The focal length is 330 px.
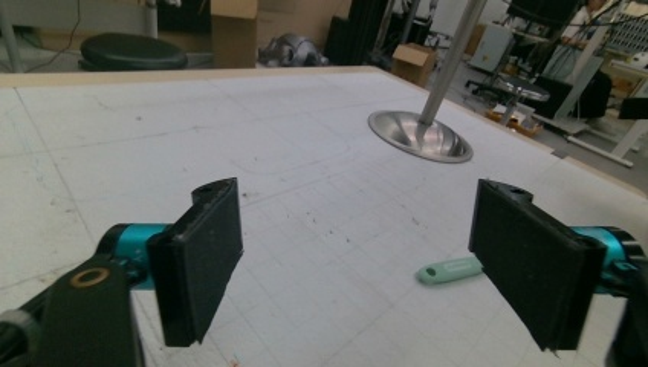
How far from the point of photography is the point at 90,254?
0.190m

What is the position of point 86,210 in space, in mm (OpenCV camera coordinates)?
(-156, 18, 216)

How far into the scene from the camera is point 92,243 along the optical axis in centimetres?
19.6

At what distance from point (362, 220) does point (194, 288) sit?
0.211 m

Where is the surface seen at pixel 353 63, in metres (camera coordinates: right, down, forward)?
(0.137, -0.553, 1.527)

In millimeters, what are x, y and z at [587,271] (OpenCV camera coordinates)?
(50, 17, 62)

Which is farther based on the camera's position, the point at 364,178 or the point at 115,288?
the point at 364,178

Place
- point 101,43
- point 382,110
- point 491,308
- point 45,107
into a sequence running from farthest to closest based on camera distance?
point 101,43 → point 382,110 → point 45,107 → point 491,308

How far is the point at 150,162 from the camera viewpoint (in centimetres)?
27.3

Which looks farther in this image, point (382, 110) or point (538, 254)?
point (382, 110)

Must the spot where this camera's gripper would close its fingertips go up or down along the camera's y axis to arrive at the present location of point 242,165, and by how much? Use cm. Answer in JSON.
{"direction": "up", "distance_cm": 2.3}

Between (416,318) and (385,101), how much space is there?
1.366 feet

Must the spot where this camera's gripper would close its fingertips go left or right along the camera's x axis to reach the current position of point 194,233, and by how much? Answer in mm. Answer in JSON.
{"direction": "left", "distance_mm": 37}

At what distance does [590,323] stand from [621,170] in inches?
129.89

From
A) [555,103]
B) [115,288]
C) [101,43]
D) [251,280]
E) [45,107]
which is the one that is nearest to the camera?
[115,288]

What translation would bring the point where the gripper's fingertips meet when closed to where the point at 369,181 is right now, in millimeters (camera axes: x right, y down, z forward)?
(35, -10, 215)

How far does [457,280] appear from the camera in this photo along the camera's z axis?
24.1 cm

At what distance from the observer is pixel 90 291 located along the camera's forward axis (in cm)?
5.8

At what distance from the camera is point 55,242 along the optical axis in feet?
0.627

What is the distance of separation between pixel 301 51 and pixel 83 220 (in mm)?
2541

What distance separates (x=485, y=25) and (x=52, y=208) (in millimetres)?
5102

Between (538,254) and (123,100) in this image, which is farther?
(123,100)

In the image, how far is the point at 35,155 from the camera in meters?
0.250

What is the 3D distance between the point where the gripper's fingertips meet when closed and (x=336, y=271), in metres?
0.120

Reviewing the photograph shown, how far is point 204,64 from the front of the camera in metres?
2.414

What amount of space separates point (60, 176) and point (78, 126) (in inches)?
3.14

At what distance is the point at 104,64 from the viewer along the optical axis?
3.308 ft
